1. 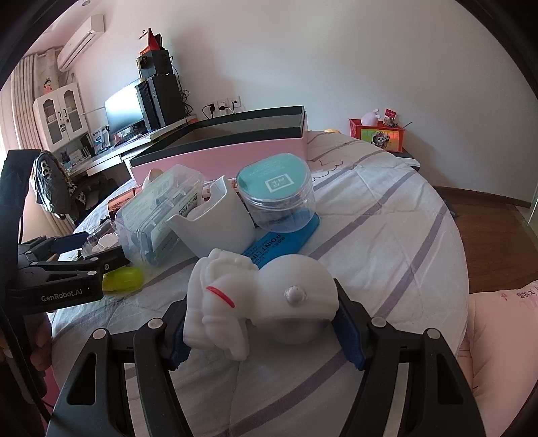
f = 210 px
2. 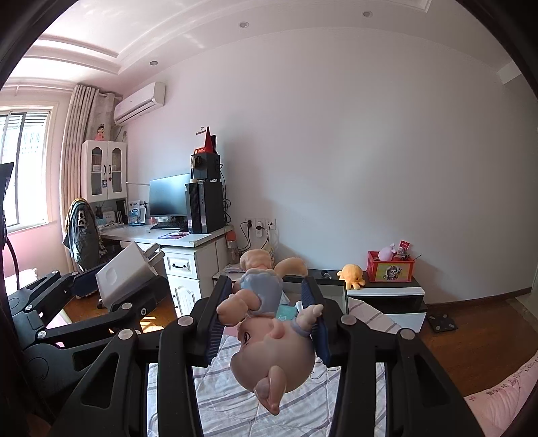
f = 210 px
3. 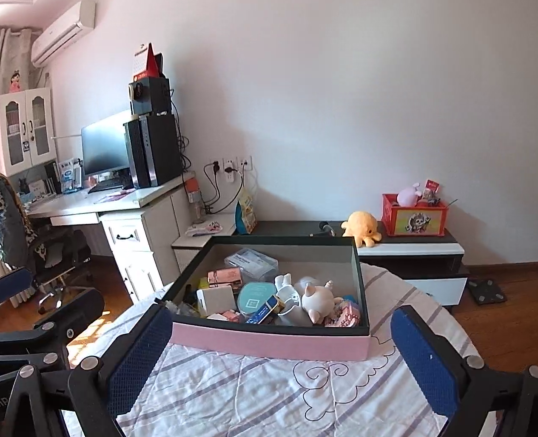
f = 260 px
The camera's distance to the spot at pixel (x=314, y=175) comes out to 1418 mm.
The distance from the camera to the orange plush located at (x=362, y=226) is 1163 mm.
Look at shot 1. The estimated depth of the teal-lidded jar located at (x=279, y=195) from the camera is 121 mm.
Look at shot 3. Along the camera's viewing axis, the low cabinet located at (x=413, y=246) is 1110 mm out.
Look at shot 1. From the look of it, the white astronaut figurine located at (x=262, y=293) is 84 mm from the camera.
